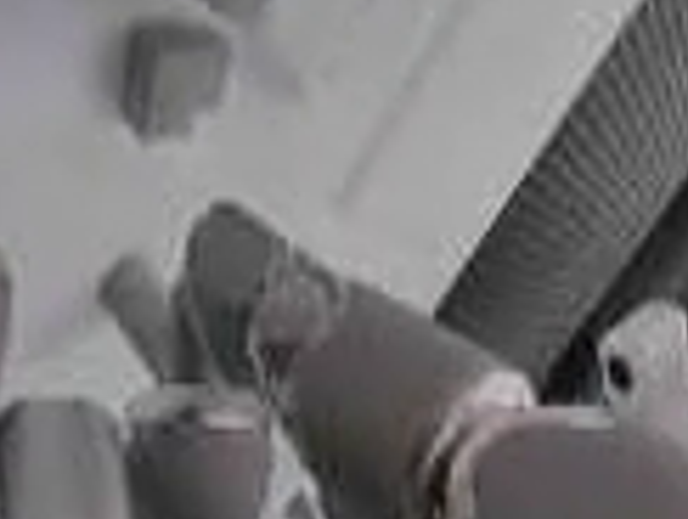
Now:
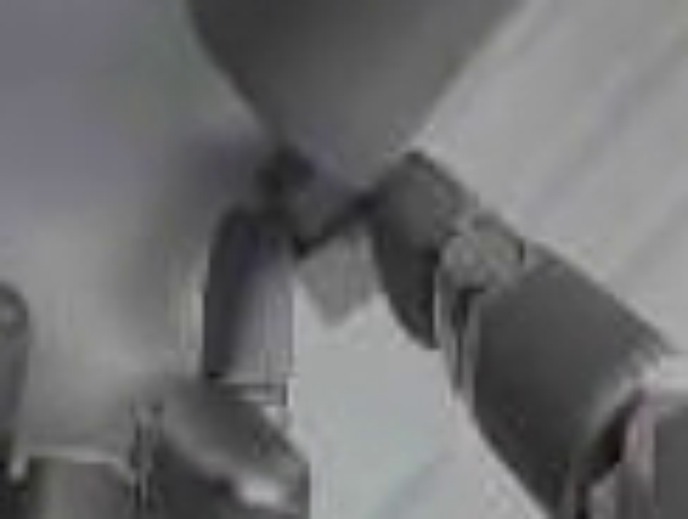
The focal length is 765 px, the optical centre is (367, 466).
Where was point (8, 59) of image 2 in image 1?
[17, 6]
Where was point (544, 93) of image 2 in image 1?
out of view
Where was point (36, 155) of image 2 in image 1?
[33, 66]
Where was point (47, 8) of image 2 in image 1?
out of view
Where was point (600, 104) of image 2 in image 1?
out of view
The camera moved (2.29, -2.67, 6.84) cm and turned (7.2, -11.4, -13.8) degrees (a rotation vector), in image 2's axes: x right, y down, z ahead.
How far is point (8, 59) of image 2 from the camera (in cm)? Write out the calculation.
In image 1: (17, 6)
Lens distortion: too large to triangulate
Depth by eye ~ 9.1 cm
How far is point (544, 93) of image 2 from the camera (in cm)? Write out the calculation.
In image 1: out of view, so can't triangulate
Depth by eye ~ 13.5 cm
